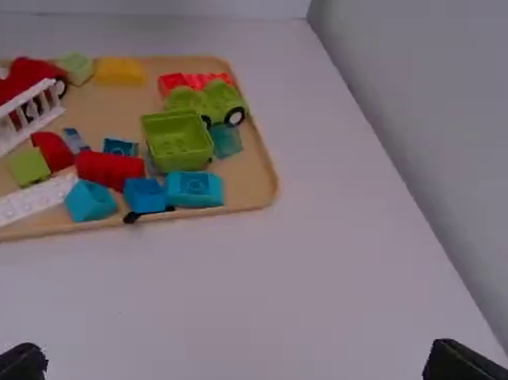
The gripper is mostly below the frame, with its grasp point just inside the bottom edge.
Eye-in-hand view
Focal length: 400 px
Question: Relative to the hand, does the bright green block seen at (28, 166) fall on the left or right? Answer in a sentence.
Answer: To grasp the bright green block seen at (28, 166), the jaws have to slide left.

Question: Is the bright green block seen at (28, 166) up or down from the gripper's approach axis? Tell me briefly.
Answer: Move down.

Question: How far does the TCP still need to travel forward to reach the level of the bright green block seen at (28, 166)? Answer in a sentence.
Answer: To be level with the bright green block seen at (28, 166), the gripper must still advance 302 mm.

